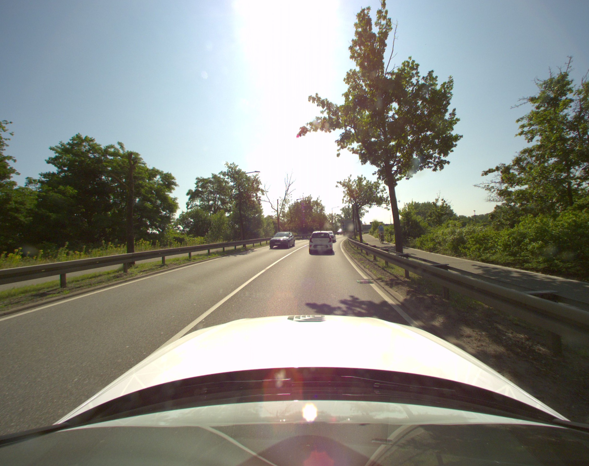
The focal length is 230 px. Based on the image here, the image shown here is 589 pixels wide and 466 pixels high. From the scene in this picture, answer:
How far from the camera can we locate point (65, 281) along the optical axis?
7284 millimetres

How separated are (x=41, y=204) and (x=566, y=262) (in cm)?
3084

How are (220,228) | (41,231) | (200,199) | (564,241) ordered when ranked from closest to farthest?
(564,241)
(41,231)
(220,228)
(200,199)

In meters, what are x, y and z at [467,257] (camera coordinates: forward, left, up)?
(9.13, -7.11, -1.00)

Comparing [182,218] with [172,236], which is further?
[182,218]

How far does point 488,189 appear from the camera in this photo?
49.4ft

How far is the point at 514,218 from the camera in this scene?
512 inches

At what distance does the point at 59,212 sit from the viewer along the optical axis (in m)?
19.3

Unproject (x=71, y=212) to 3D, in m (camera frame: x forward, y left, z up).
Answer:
(21.87, 20.53, 1.85)

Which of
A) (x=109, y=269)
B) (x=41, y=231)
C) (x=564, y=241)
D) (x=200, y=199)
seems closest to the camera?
(x=564, y=241)

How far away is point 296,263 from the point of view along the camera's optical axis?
10.5m

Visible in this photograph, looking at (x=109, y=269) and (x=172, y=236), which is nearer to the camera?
(x=109, y=269)

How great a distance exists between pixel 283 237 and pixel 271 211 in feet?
41.5

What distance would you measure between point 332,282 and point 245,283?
98.7 inches

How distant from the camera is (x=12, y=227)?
53.3 ft

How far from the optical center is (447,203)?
21.6 metres

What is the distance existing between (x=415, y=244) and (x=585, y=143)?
9124mm

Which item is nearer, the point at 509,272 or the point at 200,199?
the point at 509,272

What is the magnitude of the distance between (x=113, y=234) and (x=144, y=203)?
3971 mm

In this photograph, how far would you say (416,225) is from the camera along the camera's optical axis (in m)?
16.7

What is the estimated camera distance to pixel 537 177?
7.45 meters

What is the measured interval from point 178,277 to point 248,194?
44.1ft

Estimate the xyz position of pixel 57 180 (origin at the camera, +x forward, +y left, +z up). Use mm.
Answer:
(22825, 22760, 4970)
